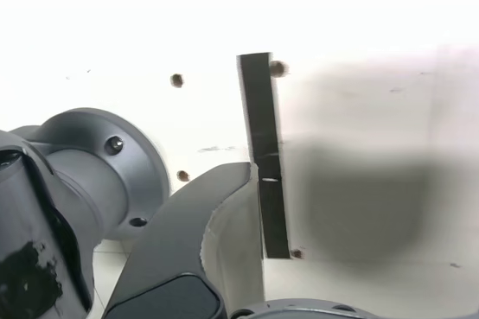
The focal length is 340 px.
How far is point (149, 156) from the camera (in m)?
0.232
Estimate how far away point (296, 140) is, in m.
0.217
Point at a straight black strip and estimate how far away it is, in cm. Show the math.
Position in the image: (265, 154)
Edges: (252, 158), (279, 154)
Apparent size = sqrt((279 - 252)**2 + (158 - 154)**2) = 27 px
Actual size ~ 1.9 cm
Distance from the camera = focal length * actual size / apparent size = 340 * 1.9 / 27 = 23.9 cm
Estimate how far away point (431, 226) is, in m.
0.228
